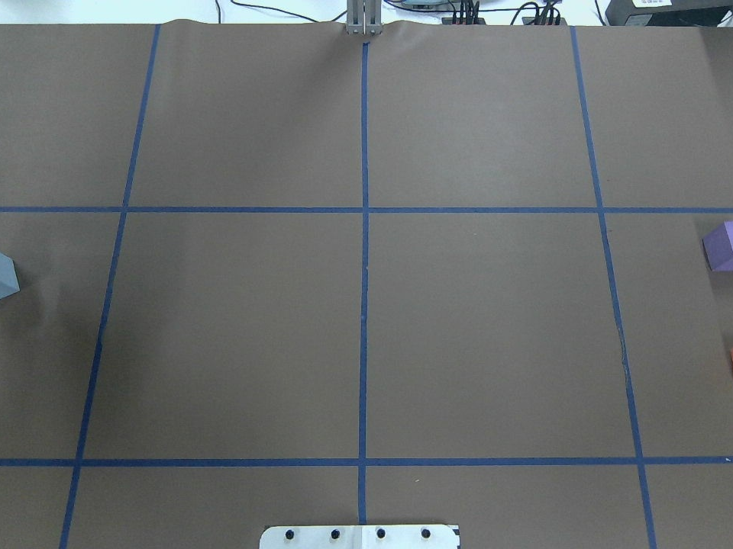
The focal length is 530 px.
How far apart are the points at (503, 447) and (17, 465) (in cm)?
69.1
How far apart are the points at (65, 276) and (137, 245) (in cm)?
12.1
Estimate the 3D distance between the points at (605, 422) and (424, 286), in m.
0.338
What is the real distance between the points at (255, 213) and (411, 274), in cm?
28.5
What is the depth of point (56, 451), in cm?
75.8
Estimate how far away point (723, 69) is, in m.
1.019
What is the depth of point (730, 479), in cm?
76.0
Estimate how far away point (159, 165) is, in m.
0.932
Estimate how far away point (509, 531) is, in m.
0.732
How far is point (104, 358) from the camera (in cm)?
80.4
